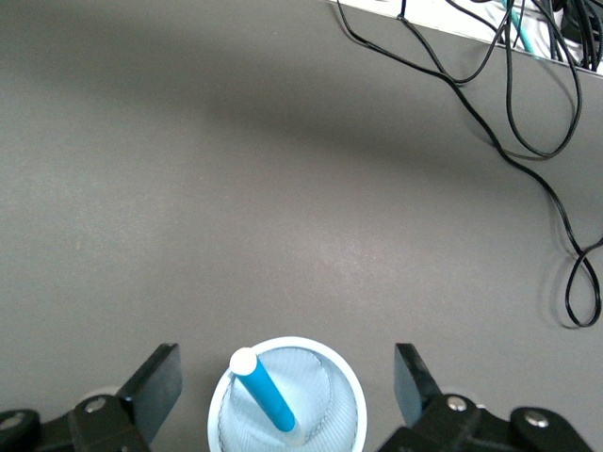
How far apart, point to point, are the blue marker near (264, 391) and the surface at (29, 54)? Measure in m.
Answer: 0.394 metres
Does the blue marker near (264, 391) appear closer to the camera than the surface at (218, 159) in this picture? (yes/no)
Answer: yes
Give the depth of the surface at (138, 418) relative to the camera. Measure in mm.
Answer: Looks like 116 millimetres.
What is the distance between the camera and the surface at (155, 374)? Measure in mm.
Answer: Its depth is about 129 millimetres.
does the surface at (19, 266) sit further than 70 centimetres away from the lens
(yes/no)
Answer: no
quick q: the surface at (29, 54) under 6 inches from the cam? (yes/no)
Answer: no
